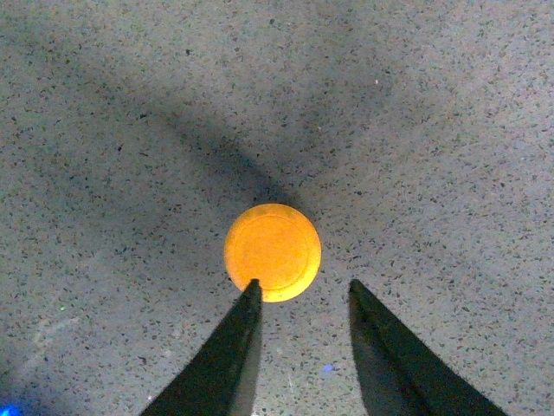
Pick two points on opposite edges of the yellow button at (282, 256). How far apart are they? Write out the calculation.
True size ≈ 3.6 cm
Edges: (229, 231), (316, 272)
Apparent size = √((316 − 229)² + (272 − 231)²) = 96 px
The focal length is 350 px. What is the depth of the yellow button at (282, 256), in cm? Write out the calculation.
Distance = focal length × true size / apparent size = 350 × 3.6 / 96 = 13.1 cm
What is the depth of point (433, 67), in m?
0.206
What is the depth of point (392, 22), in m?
0.210
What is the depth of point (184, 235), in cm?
20.4
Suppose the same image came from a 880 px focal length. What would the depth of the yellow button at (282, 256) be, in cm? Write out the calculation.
Distance = focal length × true size / apparent size = 880 × 3.6 / 96 = 33.0 cm
